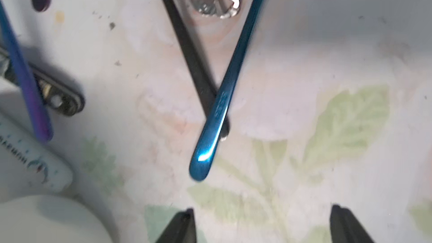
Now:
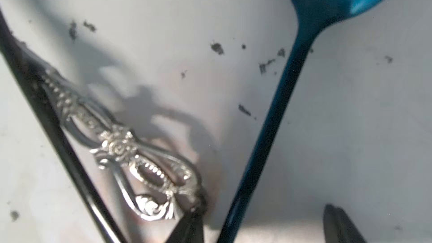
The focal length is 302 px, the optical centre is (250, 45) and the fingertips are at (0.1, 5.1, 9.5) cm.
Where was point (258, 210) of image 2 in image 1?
[271, 9]
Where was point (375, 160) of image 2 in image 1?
out of view
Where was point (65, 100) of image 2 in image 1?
out of view
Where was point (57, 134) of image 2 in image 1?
out of view
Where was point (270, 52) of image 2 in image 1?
out of view
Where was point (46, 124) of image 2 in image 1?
out of view
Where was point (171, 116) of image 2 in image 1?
out of view
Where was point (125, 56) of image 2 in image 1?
out of view
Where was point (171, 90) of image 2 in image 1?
out of view
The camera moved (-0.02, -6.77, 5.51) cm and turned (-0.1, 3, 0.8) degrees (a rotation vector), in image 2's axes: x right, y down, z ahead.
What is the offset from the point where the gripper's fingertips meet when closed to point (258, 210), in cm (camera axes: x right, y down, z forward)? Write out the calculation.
In image 1: (271, 9)
Lens distortion: small, but non-square pixels can throw off triangulation
Depth ≈ 10.0 cm
Right of the camera ≈ 0.3 cm
Down from the camera ≈ 5.1 cm
Offset = (right, down, depth) - fingertips = (0.3, 5.1, 10.0) - (0.1, 5.1, 9.5) = (0.2, 0.0, 0.5) cm
Is that point where the fingertips would close? yes
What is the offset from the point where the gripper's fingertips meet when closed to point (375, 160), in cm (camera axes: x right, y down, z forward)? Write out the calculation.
In image 1: out of view, so can't triangulate
Depth ≈ 9.3 cm
Right of the camera ≈ 3.9 cm
Down from the camera ≈ 3.3 cm
Offset = (right, down, depth) - fingertips = (3.9, 3.3, 9.3) - (0.1, 5.1, 9.5) = (3.8, -1.8, -0.2) cm
Is that point where the fingertips would close? maybe
